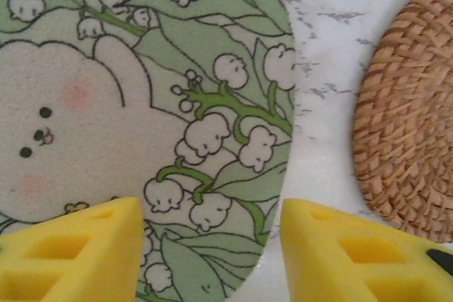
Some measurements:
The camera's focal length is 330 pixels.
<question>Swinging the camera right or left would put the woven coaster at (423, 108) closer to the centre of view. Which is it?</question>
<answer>right</answer>
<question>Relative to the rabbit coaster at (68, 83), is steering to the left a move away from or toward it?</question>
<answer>toward</answer>
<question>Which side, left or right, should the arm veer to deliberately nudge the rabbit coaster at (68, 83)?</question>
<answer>left</answer>
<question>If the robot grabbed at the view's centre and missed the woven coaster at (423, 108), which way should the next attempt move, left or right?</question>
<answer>right</answer>
